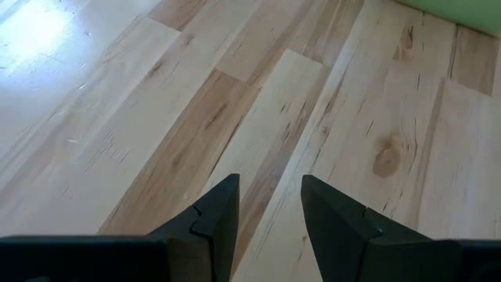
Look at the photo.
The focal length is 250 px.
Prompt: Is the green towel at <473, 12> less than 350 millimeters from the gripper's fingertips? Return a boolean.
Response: true

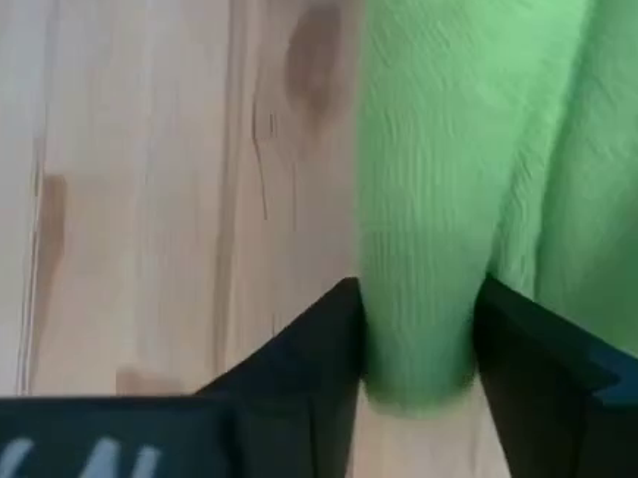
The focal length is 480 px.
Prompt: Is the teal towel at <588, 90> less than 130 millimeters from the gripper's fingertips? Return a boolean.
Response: true

